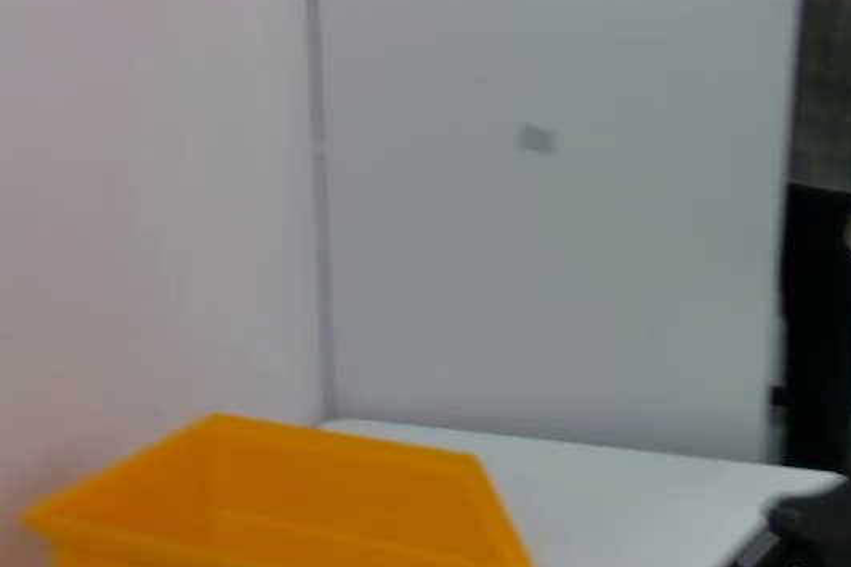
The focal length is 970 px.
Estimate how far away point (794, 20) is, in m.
0.76
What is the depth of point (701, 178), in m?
0.80
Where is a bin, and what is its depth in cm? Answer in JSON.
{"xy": [247, 538], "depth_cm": 57.5}
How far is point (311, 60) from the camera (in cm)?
85.1
